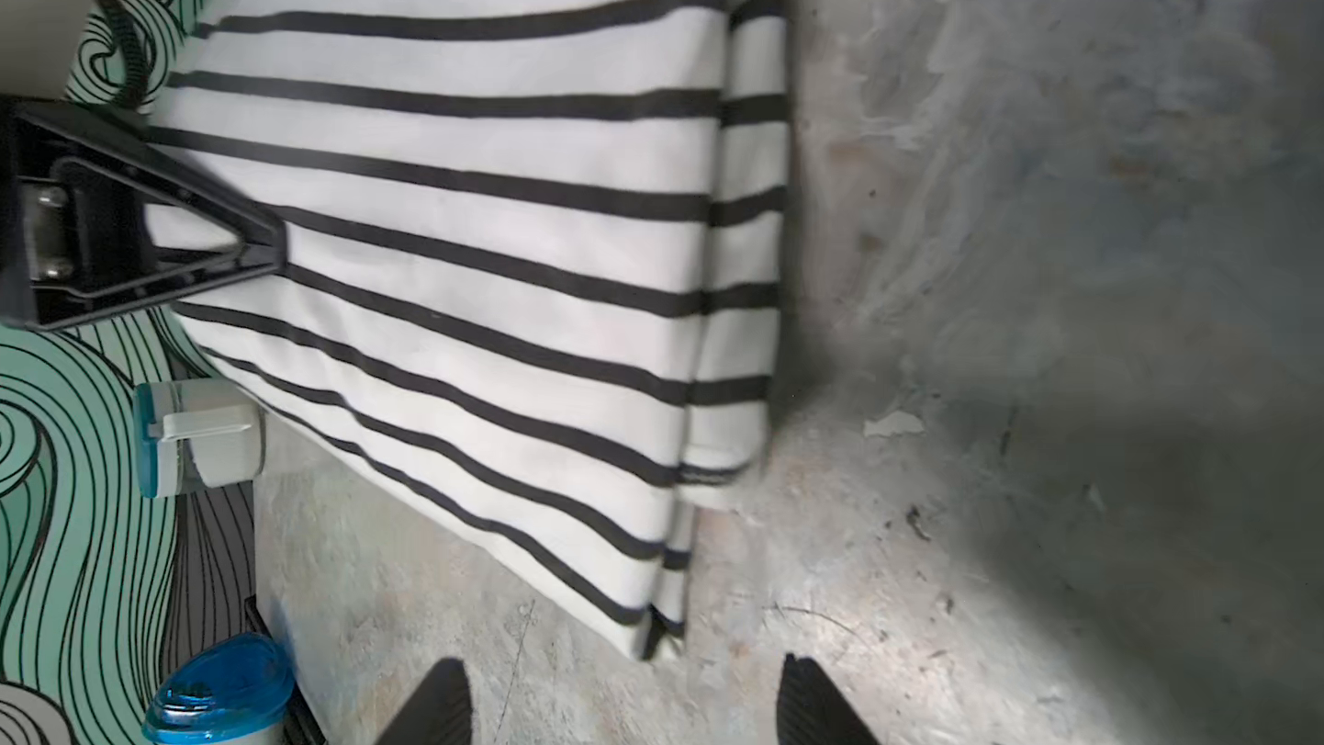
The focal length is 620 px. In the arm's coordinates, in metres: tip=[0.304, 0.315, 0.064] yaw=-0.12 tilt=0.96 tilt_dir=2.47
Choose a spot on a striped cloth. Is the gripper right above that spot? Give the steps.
Striped cloth: pixel (482, 73)
Going straight down, the gripper lands at: (817, 588)
Error right in the image ~ -0.069 m
Error up in the image ~ 0.112 m
Image right, in the arm's axes = (cos(yaw), sin(yaw)) = (cos(-0.12), sin(-0.12)) = (0.993, -0.120)
Image up, in the arm's axes = (-sin(yaw), cos(yaw)) = (0.120, 0.993)
Move = error right * image right + error up * image up = -0.069 * (0.993, -0.120) + 0.112 * (0.120, 0.993) = (-0.055, 0.119) m
Goal = tip + move = (0.304, 0.315) + (-0.055, 0.119) = (0.249, 0.434) m
Distance to move = sqrt((-0.055)**2 + 0.119**2) = 0.131 m
Lined up (within 0.02 m)? 0.131 >= 0.02, so no
